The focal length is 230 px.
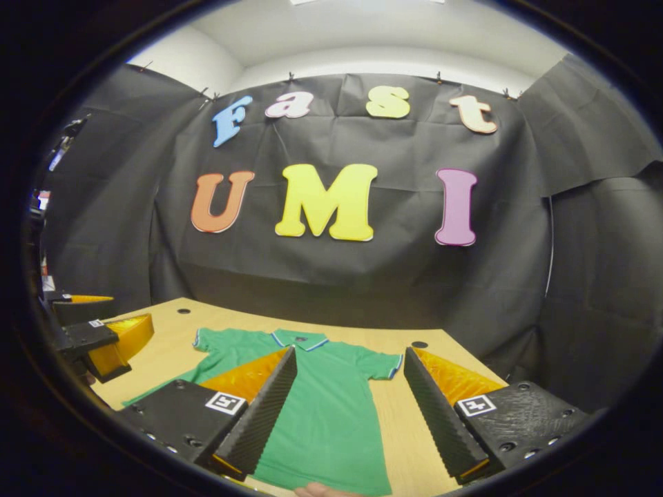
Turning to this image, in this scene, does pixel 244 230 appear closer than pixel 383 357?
No

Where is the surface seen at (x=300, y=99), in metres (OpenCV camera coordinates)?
(-0.180, -0.833, 0.846)

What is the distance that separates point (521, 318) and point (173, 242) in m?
1.468

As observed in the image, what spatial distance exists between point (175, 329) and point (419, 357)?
73.2 cm

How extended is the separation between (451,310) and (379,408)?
530 millimetres

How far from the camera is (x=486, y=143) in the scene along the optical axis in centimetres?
63.9

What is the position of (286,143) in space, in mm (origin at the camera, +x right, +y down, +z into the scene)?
(-197, -500, 818)

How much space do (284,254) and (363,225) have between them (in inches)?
11.64

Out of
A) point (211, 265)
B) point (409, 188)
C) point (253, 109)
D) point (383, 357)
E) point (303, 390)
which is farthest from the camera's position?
point (253, 109)

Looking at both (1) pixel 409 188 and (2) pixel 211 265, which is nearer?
(1) pixel 409 188

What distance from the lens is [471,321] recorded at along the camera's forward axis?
2.112 ft

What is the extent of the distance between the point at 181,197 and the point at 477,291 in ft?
4.318

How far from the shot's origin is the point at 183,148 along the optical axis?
0.877 m

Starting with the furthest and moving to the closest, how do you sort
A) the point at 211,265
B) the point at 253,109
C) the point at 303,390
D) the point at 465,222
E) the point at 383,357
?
the point at 253,109 → the point at 211,265 → the point at 465,222 → the point at 383,357 → the point at 303,390

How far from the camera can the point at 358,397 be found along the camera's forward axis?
1.149 feet

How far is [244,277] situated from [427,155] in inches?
34.13

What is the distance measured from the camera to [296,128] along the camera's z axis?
2.672 ft

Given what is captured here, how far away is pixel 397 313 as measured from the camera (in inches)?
28.99

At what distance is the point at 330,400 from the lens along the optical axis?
0.345 meters

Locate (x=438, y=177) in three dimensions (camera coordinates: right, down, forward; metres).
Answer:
(0.375, -0.296, 0.686)

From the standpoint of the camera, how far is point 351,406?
1.057 ft

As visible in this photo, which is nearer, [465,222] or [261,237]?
[465,222]

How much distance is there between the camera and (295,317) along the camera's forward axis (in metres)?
0.783
